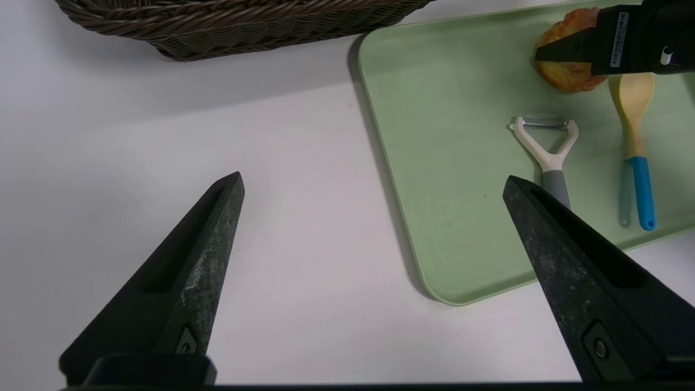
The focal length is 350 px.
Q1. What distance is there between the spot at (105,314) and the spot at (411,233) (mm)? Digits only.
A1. 263

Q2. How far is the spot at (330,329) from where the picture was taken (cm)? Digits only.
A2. 29.3

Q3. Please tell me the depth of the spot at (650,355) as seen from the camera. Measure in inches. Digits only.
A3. 2.5

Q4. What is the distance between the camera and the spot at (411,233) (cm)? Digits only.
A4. 30.9

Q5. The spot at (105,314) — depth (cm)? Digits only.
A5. 6.8

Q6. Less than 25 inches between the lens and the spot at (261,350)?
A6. yes

